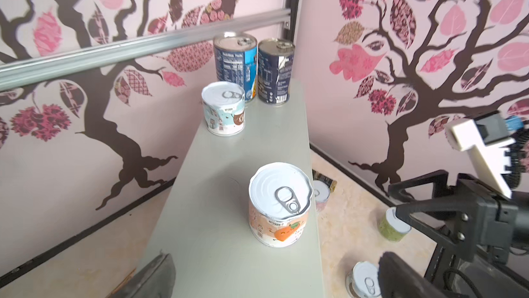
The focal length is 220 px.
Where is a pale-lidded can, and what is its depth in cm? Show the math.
Location: (280, 185)
Edges: (249, 204), (310, 204)
Size in pixels = 310 - 249 = 61 px
Physical size ≈ 6.8 cm
Depth = focal length × physical size / size in pixels = 220 × 6.8 / 61 = 24.5 cm
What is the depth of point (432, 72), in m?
0.561
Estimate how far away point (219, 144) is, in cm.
38.1
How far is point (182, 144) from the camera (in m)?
0.748
